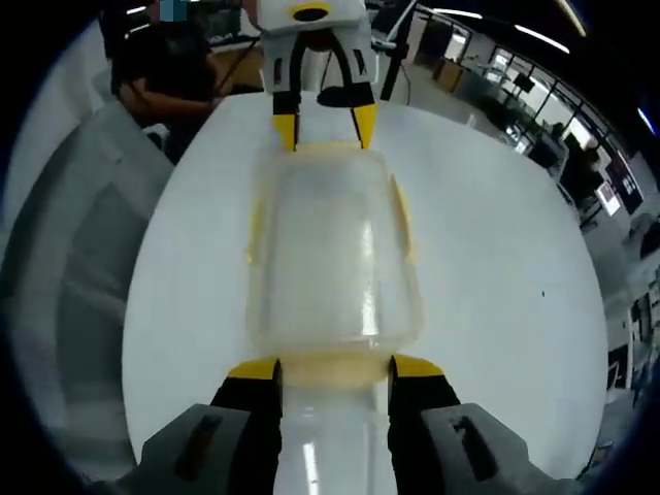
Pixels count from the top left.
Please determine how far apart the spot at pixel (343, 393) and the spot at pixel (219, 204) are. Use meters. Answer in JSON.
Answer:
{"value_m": 0.239}
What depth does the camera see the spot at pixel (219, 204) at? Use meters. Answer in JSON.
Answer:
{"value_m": 0.229}
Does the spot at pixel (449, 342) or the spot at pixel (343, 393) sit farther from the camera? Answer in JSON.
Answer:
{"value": "spot at pixel (449, 342)"}
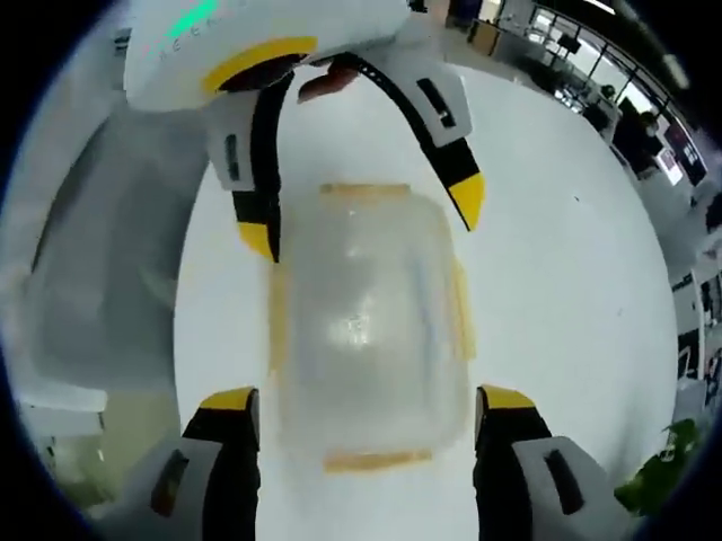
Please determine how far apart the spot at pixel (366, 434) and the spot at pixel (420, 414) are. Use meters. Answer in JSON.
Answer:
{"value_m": 0.049}
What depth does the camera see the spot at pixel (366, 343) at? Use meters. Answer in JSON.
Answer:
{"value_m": 0.196}
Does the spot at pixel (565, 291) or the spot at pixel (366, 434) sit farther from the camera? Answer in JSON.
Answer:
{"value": "spot at pixel (565, 291)"}
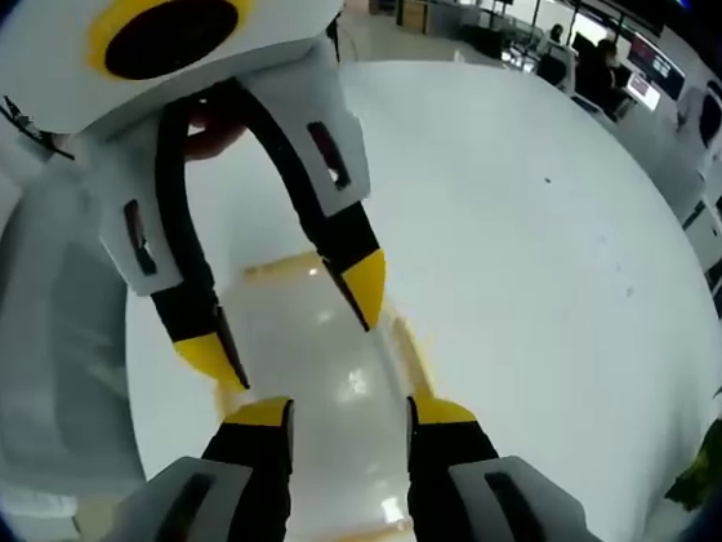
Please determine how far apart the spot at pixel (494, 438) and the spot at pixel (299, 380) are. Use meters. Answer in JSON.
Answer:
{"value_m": 0.173}
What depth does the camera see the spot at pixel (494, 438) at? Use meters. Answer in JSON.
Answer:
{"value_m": 0.179}
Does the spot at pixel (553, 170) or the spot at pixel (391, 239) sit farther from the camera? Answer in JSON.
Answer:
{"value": "spot at pixel (553, 170)"}
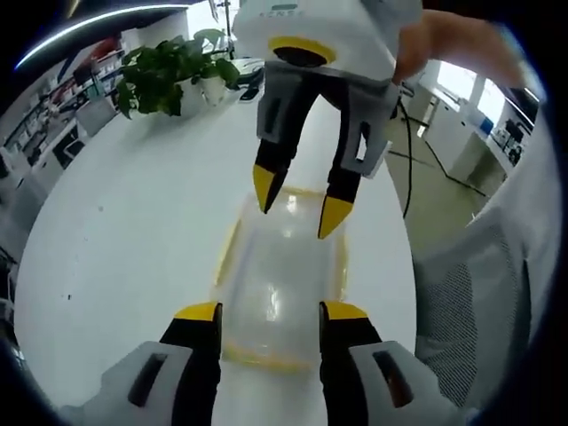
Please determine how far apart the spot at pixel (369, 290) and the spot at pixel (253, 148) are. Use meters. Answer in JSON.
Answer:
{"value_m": 0.334}
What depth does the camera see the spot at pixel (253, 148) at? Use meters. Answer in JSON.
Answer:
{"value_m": 0.372}
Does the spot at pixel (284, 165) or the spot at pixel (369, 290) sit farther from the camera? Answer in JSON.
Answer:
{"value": "spot at pixel (369, 290)"}
